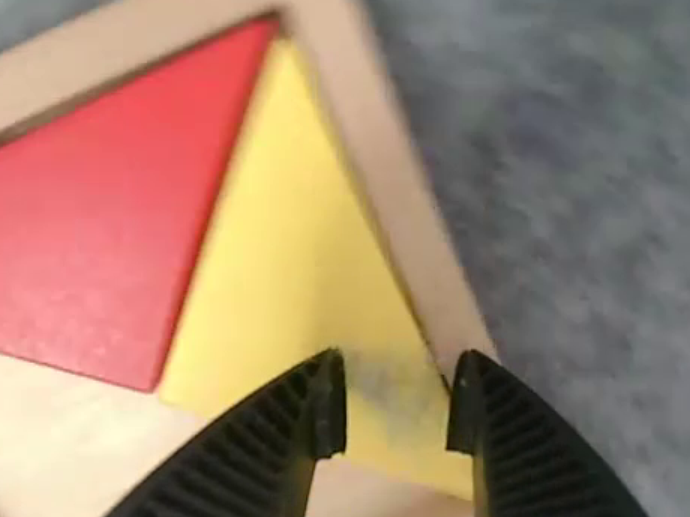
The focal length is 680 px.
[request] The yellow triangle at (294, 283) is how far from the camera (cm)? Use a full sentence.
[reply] Looking through the camera, the yellow triangle at (294, 283) is about 13.3 centimeters away.
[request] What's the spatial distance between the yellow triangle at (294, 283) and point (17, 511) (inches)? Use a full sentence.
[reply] Point (17, 511) lies at a distance from the yellow triangle at (294, 283) of about 3.1 inches.
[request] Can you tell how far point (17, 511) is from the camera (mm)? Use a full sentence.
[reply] Relative to the camera, point (17, 511) sits at a depth of 149 millimeters.
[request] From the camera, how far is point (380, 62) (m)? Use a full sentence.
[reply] The camera sees point (380, 62) at a depth of 0.119 meters.
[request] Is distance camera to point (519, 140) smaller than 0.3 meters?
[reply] Yes
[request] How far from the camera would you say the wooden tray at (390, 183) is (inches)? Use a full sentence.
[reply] Looking through the camera, the wooden tray at (390, 183) is about 5.0 inches away.
